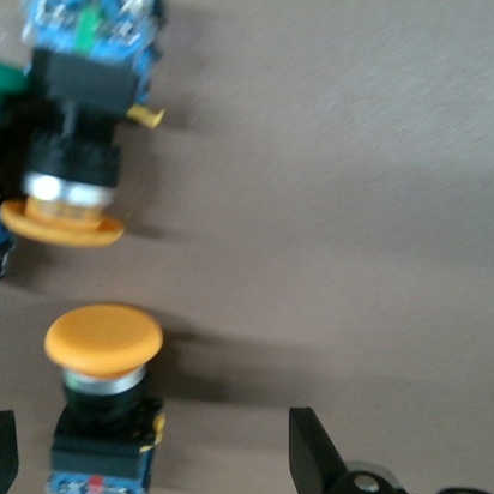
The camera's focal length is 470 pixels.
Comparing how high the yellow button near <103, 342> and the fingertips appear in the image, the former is higher.
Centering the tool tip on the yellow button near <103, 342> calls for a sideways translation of 1.6 cm to the left.
